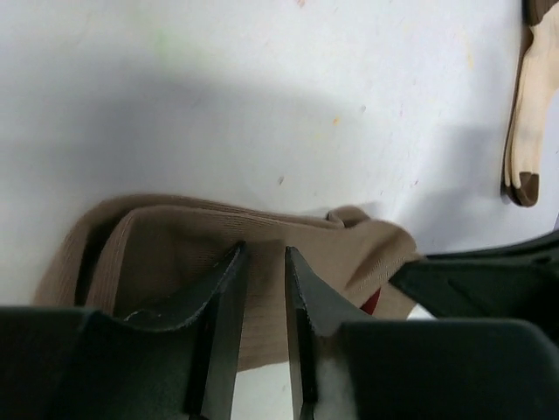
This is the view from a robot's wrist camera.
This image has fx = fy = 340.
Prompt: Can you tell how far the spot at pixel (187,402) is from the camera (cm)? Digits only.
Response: 7.2

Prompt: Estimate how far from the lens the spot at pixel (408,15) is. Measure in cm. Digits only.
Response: 18.6

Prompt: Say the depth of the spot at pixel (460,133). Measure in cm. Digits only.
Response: 26.1

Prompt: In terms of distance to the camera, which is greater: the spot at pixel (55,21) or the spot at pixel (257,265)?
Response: spot at pixel (257,265)

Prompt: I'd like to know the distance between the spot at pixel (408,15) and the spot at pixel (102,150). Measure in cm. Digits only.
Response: 17.4

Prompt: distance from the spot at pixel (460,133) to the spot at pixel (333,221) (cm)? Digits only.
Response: 14.9

